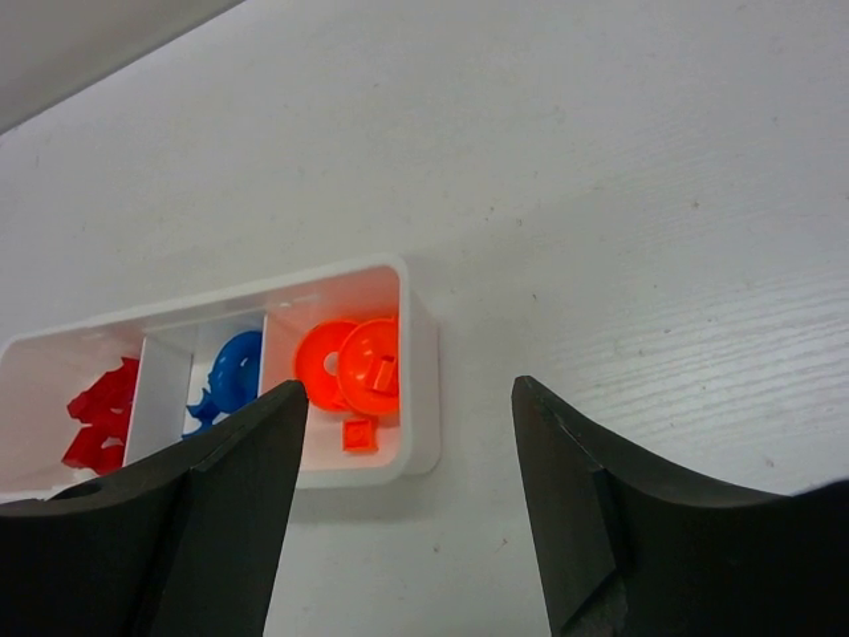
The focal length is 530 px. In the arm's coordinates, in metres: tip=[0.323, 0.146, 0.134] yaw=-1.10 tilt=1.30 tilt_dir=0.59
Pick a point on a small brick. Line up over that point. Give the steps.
Small brick: pixel (360, 435)
Where the gripper would land: (512, 450)
Gap right in the image ≈ -0.073 m
Gap up in the image ≈ 0.011 m
Image right, in the arm's axes = (cos(yaw), sin(yaw)) = (cos(-1.10), sin(-1.10)) = (0.454, -0.891)
Image up, in the arm's axes = (-sin(yaw), cos(yaw)) = (0.891, 0.454)
Move = gap right * image right + gap up * image up = -0.073 * (0.454, -0.891) + 0.011 * (0.891, 0.454) = (-0.023, 0.070) m
Goal = tip + move = (0.323, 0.146) + (-0.023, 0.070) = (0.300, 0.216) m
Length of the move = sqrt((-0.023)^2 + 0.070^2) = 0.074 m
Lined up before moving (within 0.02 m)? 0.074 >= 0.02, so no
